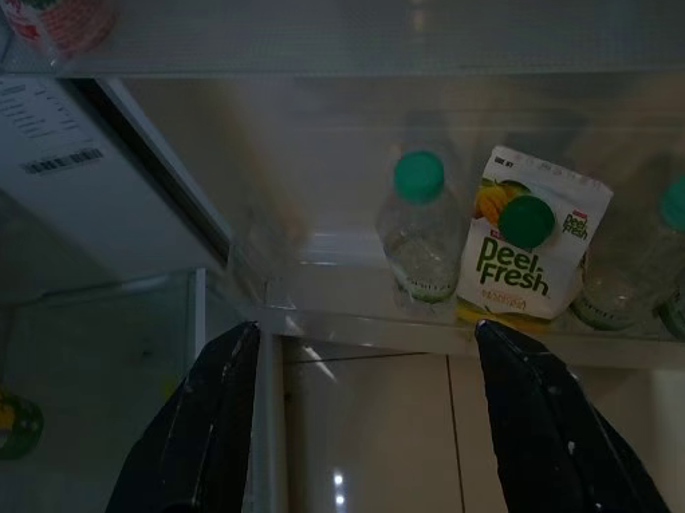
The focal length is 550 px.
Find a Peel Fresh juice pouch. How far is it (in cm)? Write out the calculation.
Pixel: (538, 210)
Edge pixels: (471, 228), (581, 266)
Size in pixels = √((581 − 471)² + (266 − 228)²) = 116 px
True size ≈ 6.9 cm
Distance = focal length × true size ÷ size in pixels = 550 × 6.9 ÷ 116 = 32.7 cm
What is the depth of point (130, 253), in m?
0.563
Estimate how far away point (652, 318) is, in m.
0.405
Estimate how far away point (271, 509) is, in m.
0.701
